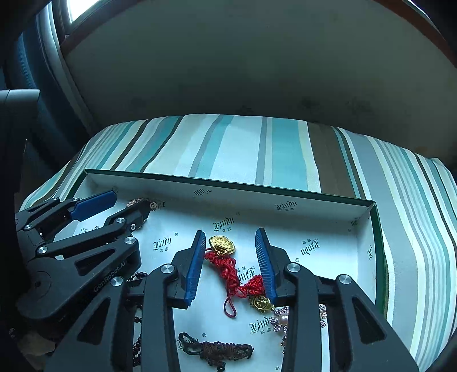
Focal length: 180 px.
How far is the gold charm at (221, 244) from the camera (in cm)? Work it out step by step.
Real size: about 1.6 cm
Edge pixels: (221, 235), (221, 255)
Size in the image = 255 - 235 = 20 px
Distance from the camera = focal length * real size / size in the image = 180 * 1.6 / 20 = 14.4 cm
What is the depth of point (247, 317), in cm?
10.6
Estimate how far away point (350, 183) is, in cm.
18.2
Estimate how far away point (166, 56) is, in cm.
37.4
